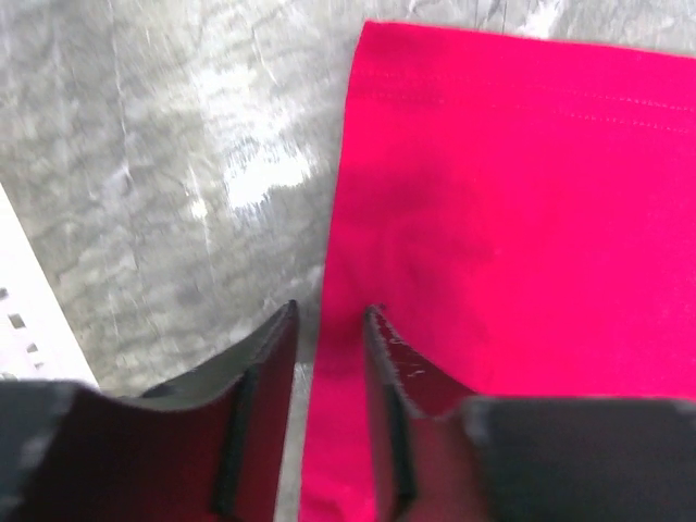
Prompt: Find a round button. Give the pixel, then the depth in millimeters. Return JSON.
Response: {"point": null, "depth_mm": null}

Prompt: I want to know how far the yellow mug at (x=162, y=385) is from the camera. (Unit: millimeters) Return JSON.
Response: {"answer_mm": null}

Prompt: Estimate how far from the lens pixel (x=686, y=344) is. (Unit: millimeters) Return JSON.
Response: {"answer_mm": 155}

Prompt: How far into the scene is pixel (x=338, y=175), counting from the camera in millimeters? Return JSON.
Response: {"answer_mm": 140}

